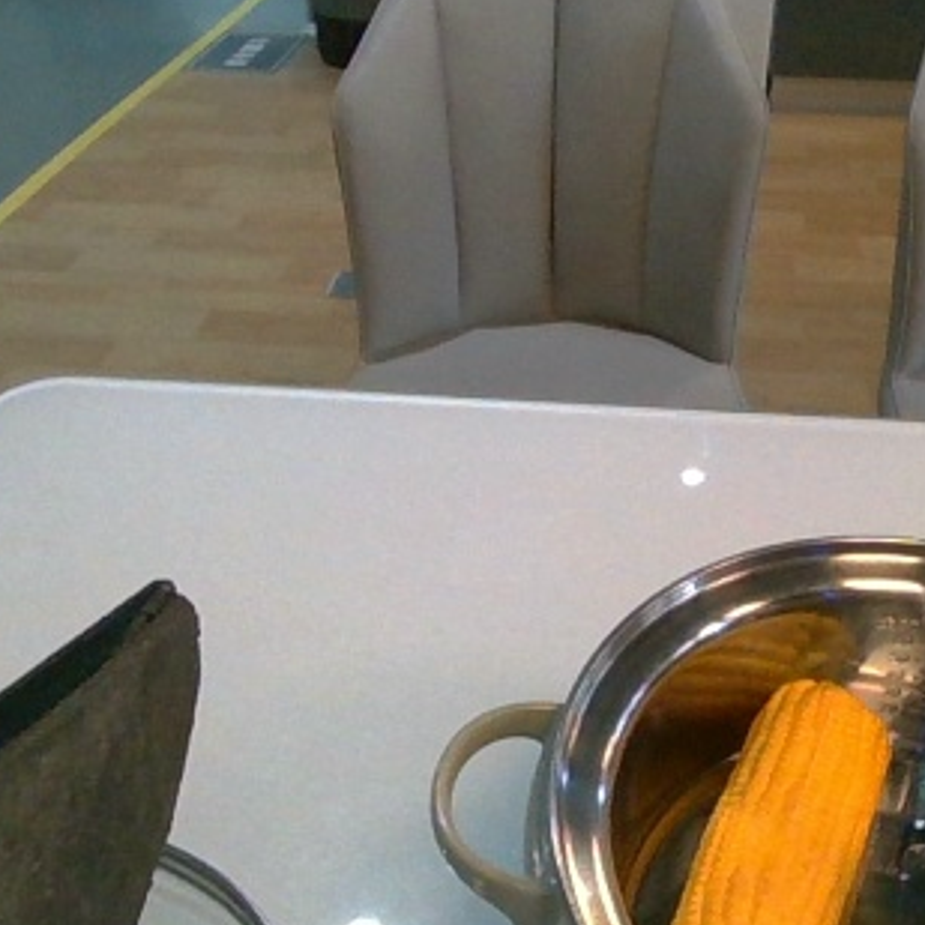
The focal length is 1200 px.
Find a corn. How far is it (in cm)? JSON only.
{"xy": [788, 842], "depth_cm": 38.7}
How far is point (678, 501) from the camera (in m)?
0.713
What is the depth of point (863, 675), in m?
0.441
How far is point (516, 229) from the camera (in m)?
1.466
